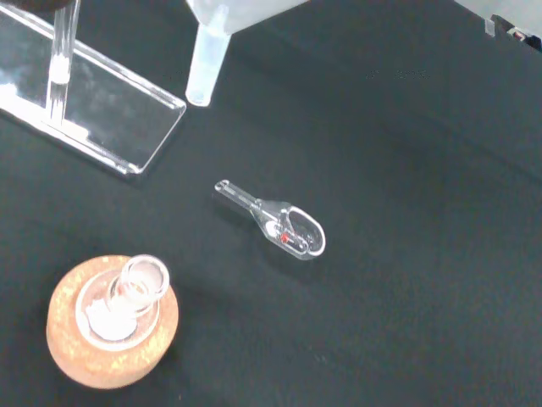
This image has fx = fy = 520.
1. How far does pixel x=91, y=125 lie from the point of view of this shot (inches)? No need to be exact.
About 17 inches.
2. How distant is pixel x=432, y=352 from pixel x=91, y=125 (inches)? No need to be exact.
14 inches
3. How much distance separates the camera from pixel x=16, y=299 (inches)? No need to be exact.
Around 13 inches.
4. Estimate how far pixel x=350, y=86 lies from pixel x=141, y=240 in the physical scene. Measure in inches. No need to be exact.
approx 13 inches
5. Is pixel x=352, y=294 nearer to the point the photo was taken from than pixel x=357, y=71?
Yes.
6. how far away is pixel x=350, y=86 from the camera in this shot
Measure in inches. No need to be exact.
About 24 inches.
